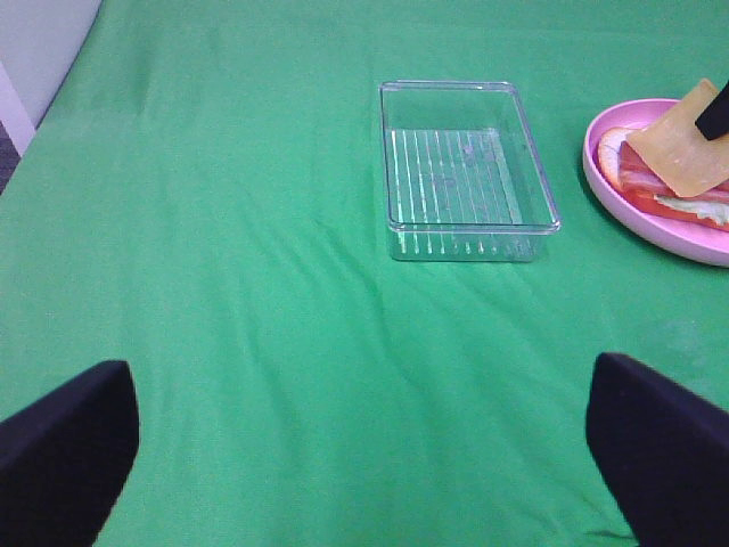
the plate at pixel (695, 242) left-right relation to gripper - Right.
gripper approach offset of the plate - 0.323 m.
